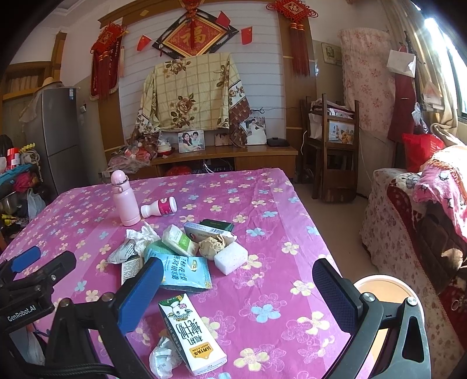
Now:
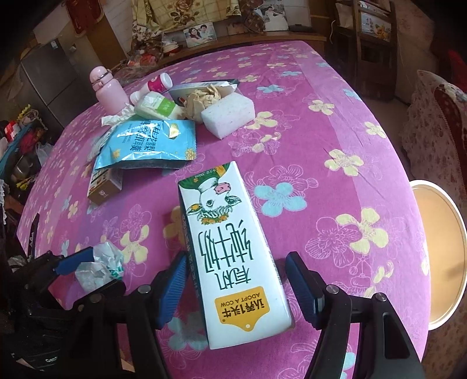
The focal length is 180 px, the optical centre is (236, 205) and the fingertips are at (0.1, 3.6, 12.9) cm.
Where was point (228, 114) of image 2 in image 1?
[233, 261]
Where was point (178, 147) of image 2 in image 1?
[199, 278]
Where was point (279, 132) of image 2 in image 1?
[263, 272]
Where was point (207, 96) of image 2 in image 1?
[217, 243]
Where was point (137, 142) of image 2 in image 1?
[174, 272]
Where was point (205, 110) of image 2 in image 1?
[217, 255]
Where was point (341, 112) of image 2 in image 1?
[303, 251]
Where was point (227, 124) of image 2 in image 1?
[231, 266]
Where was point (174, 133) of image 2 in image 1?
[194, 267]
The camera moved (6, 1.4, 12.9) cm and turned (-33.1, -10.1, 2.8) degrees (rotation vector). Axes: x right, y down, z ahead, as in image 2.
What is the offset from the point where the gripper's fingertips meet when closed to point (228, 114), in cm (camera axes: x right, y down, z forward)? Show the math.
Match in image 1: (233, 261)
Lens distortion: too large to triangulate
Estimated depth ≈ 18.3 cm
Right of the camera ≈ -0.9 cm
Down from the camera ≈ -10.3 cm
From the fingertips = (right, down, depth) − fingertips = (-0.9, -10.3, 18.3) − (0.1, 3.6, 12.9) = (-1.0, -13.9, 5.4) cm
Would the fingertips close on that exact spot? no
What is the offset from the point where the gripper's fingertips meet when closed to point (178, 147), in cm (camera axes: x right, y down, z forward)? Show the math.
Match in image 1: (199, 278)
Lens distortion: small
Without the rotation = (199, 278) rotated by (33.1, 10.1, -2.8) degrees = (234, 170)
Parallax in x = 234 − 178 = 56 px
Pixels from centre = 234 − 236 = -2 px
Depth = (focal length × move right − pixels from centre × move ahead) / parallax = (180 × 6 − (-2) × 12.9) / 56 = (1080 − (-25.8)) / 56 = 1105.8 / 56 = 19.7 cm
Right of the camera ≈ -6.9 cm
Down from the camera ≈ -7.0 cm
From the fingertips = (right, down, depth) − fingertips = (-6.9, -7.0, 19.7) − (0.1, 3.6, 12.9) = (-7.0, -10.6, 6.8) cm
Would the fingertips close on that exact spot? no
